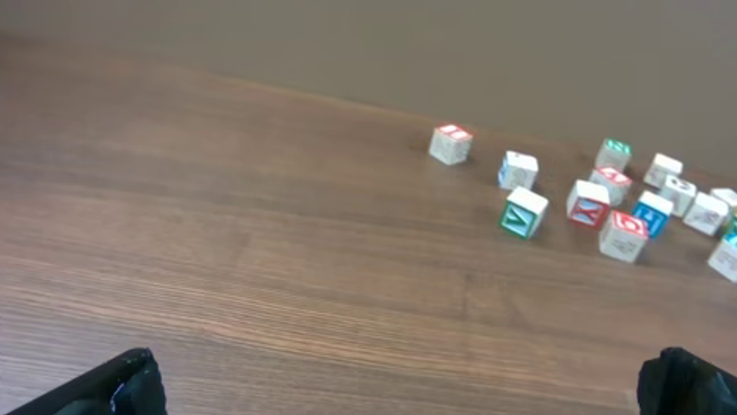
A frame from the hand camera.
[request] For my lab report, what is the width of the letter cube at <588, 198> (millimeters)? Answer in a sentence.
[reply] To grasp the letter cube at <588, 198>, the gripper must open about 38mm.
